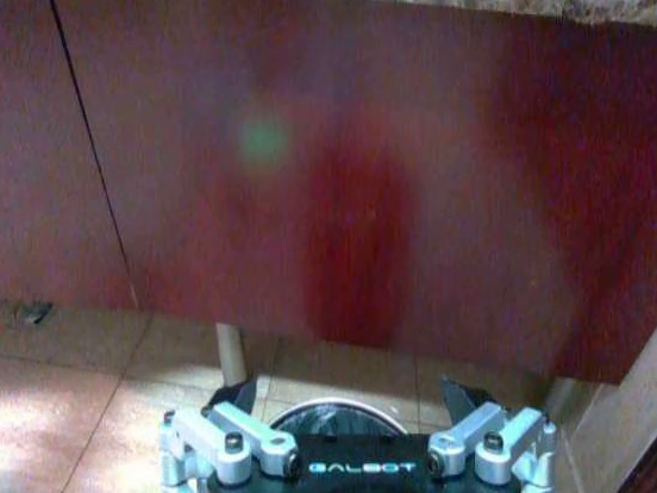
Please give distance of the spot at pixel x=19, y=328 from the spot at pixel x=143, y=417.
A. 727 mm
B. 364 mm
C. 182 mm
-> B
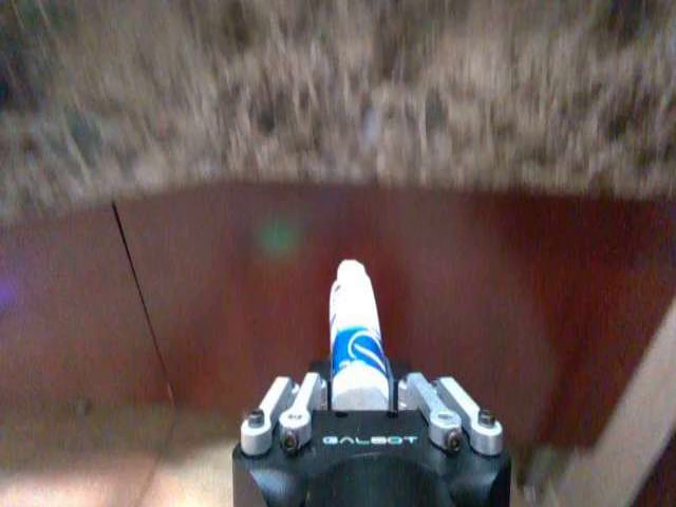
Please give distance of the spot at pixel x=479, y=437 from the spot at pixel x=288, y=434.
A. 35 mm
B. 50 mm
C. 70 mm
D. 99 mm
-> C
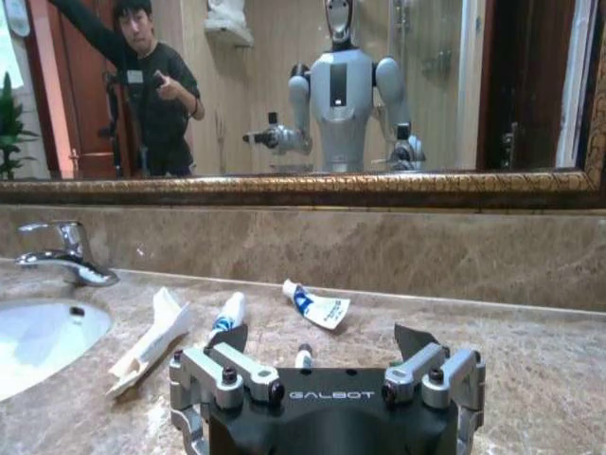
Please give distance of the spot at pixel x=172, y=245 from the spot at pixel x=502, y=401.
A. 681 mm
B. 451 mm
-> A
